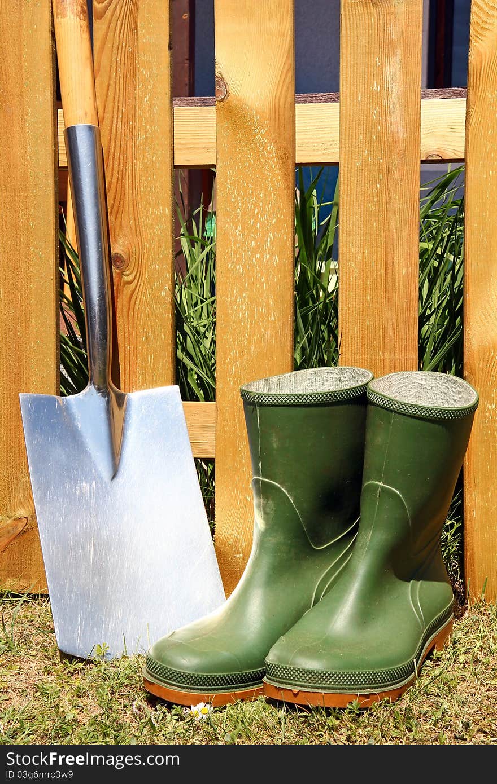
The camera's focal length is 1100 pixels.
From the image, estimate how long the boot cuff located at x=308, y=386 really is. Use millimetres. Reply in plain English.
The true length of the boot cuff located at x=308, y=386, not its pixel size, is 135 millimetres.

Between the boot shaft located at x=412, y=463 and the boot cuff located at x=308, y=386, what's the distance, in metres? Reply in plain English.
Between the boot shaft located at x=412, y=463 and the boot cuff located at x=308, y=386, the distance is 0.151 metres.

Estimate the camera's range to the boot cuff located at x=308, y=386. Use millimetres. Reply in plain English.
The boot cuff located at x=308, y=386 appears at a camera distance of 1124 millimetres.

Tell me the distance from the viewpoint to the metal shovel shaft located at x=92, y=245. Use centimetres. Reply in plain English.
The z-distance from the camera to the metal shovel shaft located at x=92, y=245 is 116.9 centimetres.

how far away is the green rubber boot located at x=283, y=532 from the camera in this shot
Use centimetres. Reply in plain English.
Seen from the camera, the green rubber boot located at x=283, y=532 lies at a depth of 105.0 centimetres.

